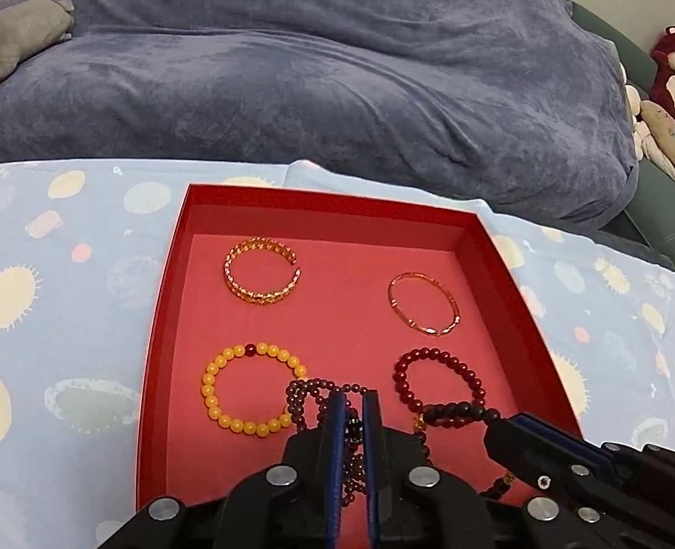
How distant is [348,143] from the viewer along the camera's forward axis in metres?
0.780

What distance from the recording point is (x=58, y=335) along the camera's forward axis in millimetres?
209

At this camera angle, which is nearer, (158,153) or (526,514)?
(526,514)

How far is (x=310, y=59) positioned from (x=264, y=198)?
0.675 metres

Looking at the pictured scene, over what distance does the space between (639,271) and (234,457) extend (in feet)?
1.892

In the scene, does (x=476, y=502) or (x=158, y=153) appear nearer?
(x=476, y=502)

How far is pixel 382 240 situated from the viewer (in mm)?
330

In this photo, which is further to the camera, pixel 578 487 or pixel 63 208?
pixel 63 208

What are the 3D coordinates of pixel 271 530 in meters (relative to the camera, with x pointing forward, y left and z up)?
(0.062, 0.013, -0.049)

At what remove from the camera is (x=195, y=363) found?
0.728ft

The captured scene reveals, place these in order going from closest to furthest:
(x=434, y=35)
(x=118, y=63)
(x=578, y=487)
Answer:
(x=578, y=487)
(x=118, y=63)
(x=434, y=35)

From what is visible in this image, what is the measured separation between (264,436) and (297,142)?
0.671 metres

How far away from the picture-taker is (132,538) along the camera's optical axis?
53 millimetres

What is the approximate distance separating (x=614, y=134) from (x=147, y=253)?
138.1 centimetres

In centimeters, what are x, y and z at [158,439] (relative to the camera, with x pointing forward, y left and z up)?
(16.9, 9.3, -8.3)

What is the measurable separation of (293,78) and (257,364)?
68.4 cm

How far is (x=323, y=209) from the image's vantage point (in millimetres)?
299

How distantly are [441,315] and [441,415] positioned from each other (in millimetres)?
90

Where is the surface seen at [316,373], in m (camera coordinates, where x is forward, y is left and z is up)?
(0.237, 0.014, -0.063)

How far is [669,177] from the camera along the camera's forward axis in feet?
3.889

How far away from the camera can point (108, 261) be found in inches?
10.28

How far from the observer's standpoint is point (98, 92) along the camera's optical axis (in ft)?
2.044

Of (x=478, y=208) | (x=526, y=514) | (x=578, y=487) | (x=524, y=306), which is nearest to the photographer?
(x=526, y=514)
